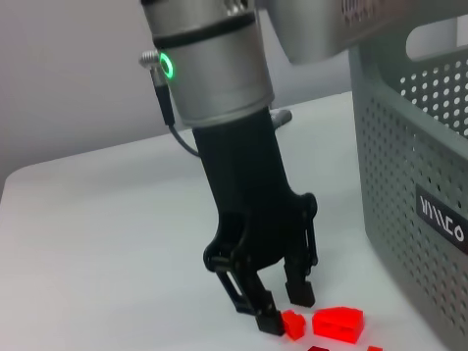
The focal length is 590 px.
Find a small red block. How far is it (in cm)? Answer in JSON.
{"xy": [294, 323], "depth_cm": 41.6}
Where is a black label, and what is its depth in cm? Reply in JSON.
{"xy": [449, 225], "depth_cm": 32.1}
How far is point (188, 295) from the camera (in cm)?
47.8
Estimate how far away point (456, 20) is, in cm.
79.1
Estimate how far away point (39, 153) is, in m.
0.761
